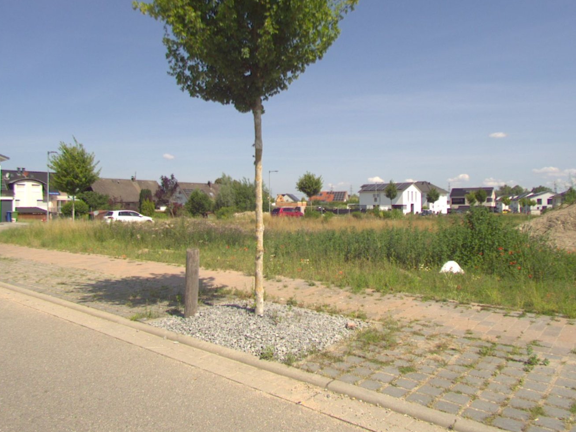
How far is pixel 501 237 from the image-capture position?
9197mm

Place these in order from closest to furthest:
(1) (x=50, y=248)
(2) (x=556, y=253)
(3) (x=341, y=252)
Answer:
1. (2) (x=556, y=253)
2. (3) (x=341, y=252)
3. (1) (x=50, y=248)

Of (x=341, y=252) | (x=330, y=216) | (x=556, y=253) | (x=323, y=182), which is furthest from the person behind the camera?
(x=323, y=182)

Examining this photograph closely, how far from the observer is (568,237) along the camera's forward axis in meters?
10.2

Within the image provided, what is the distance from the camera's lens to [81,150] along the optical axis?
106 feet

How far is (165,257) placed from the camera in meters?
12.2

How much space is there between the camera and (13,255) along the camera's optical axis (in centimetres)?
1413

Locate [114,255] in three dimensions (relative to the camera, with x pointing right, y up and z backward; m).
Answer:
(-5.34, -1.18, -13.40)

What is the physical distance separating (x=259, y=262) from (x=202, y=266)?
4.44 feet

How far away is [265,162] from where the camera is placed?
5.41 m

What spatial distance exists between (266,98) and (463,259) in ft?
19.3

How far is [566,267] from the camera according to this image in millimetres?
8471

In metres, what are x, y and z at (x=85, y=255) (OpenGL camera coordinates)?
(-6.29, -1.20, -13.53)

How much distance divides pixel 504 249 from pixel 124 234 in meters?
14.6

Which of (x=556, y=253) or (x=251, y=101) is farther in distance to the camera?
(x=556, y=253)

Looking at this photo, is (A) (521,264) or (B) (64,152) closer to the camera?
(A) (521,264)

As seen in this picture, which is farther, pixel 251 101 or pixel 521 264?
pixel 521 264

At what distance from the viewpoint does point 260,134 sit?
208 inches

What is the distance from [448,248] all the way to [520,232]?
8.15 feet

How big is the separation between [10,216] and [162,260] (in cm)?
3960

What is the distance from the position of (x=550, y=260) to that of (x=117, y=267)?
29.7 feet

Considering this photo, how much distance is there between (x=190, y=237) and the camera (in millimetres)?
15156

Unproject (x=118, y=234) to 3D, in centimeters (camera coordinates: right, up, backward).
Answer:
(-706, -73, -1810)
